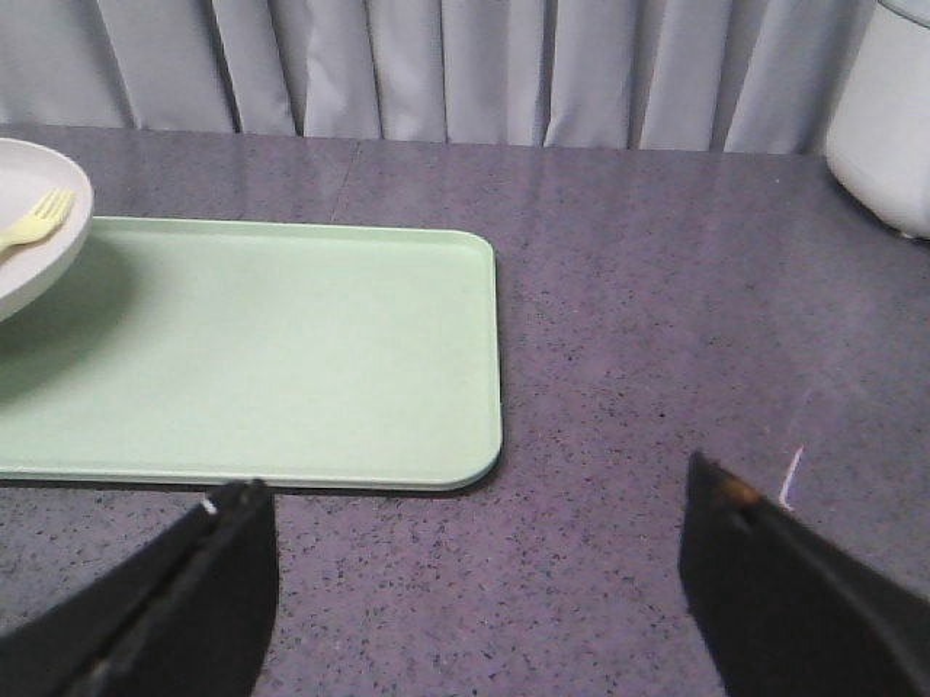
can u tell if the light-green tray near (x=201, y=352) is left or right of gripper
Left!

